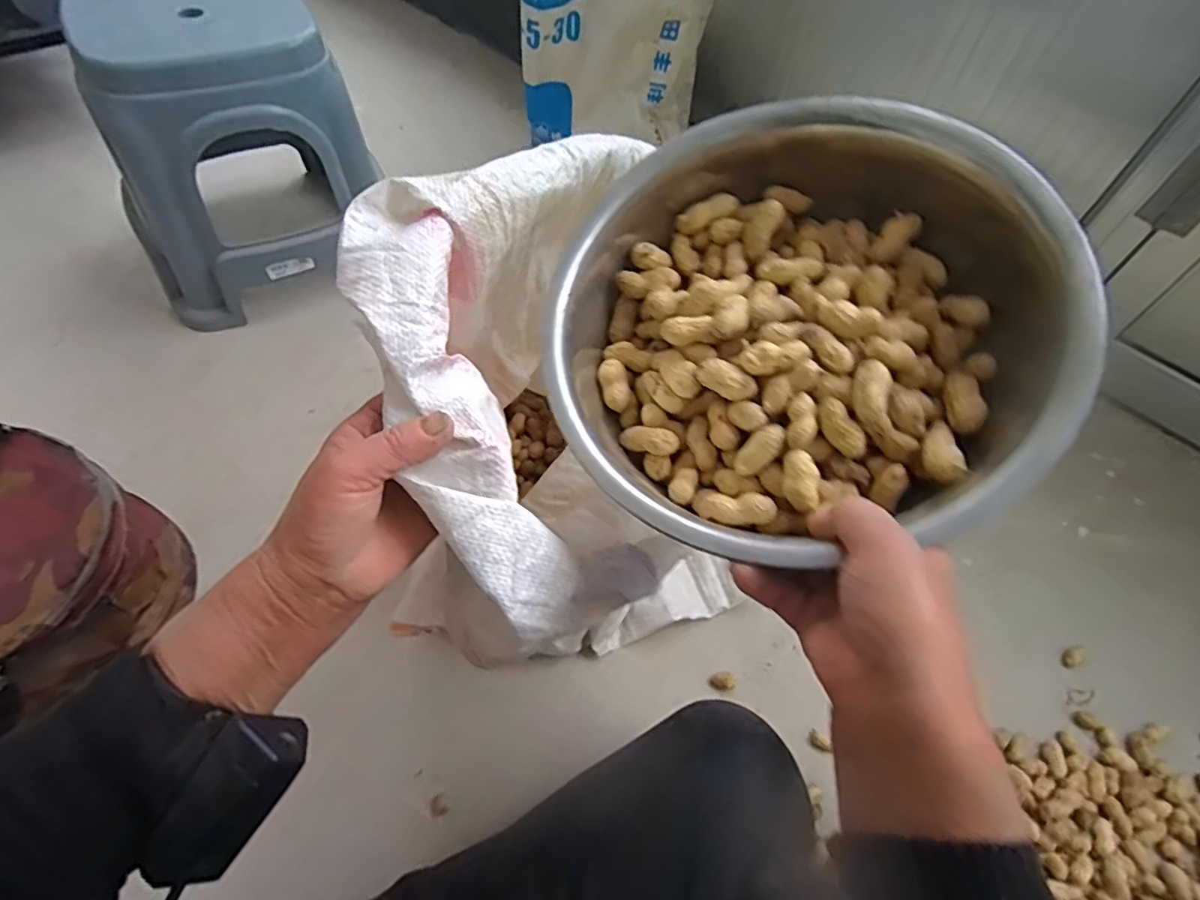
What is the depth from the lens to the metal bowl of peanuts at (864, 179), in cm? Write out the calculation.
Edges: (546, 332), (1109, 332)
Actual span across the view ~ 31.6 cm
Apparent span = 1109 - 546 = 563 px
Focal length ~ 590 px
Depth = focal length * actual span / apparent span = 590 * 31.6 / 563 = 33.1 cm
